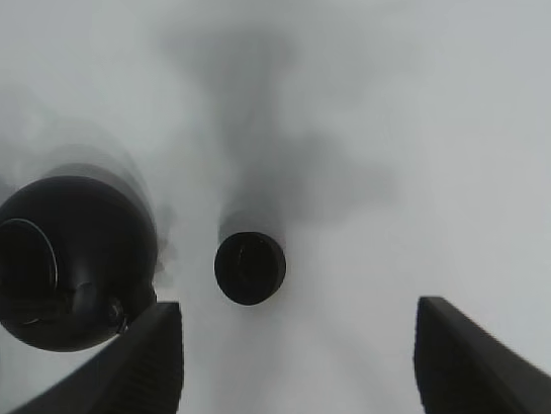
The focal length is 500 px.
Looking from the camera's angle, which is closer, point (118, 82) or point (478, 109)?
point (478, 109)

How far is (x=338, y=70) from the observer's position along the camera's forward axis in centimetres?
35.9

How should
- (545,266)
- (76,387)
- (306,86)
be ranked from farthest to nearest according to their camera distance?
(306,86), (545,266), (76,387)

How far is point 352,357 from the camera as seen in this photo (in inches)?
14.23

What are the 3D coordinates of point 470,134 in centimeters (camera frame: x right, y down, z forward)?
(12.7, -4.7, 32.7)

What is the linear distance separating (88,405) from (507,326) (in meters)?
0.304

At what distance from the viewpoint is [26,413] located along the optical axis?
76mm

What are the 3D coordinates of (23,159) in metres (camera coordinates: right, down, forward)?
(-0.227, -0.043, 0.466)

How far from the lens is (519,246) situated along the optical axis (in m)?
0.318

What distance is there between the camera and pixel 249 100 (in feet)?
1.263

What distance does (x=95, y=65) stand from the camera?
0.431 metres

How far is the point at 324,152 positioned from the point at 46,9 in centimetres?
28.2

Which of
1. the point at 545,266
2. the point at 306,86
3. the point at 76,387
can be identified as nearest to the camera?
the point at 76,387

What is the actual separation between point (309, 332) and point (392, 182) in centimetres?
12.5

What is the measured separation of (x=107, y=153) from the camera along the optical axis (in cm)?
43.4

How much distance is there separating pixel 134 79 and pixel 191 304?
0.189m

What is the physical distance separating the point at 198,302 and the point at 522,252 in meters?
0.240

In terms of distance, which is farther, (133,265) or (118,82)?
(118,82)

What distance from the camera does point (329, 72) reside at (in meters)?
0.361

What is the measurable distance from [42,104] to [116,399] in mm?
432

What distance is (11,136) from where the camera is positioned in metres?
0.468

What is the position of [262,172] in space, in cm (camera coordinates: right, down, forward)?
(-1.0, -2.6, 38.5)

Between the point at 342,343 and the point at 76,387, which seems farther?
the point at 342,343
